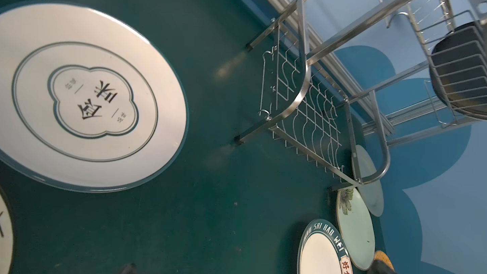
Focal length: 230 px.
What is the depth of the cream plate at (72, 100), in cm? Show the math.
Real span ≈ 18.3 cm
Edges: (31, 176), (111, 16)
Span in pixels = √((111 - 31)² + (176 - 16)²) = 179 px
Distance from the camera = focal length · real span / span in pixels = 230 · 18.3 / 179 = 23.5 cm
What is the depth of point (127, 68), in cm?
27.4
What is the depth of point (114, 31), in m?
0.27
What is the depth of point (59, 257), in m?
0.20
